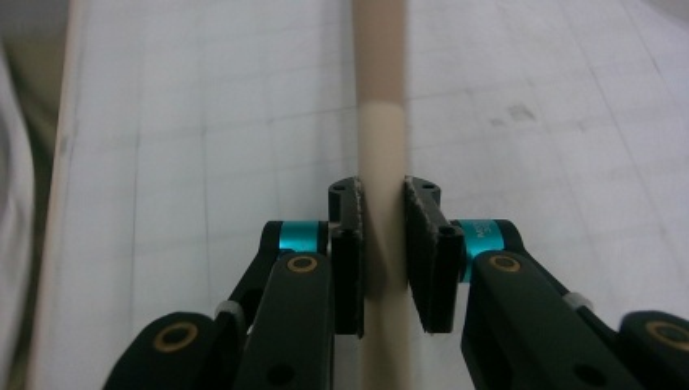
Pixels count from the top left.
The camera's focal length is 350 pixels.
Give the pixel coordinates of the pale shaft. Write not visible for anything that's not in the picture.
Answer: [382, 147]
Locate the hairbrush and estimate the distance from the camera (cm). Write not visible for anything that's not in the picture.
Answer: not visible
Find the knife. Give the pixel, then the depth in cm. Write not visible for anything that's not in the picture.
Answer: not visible
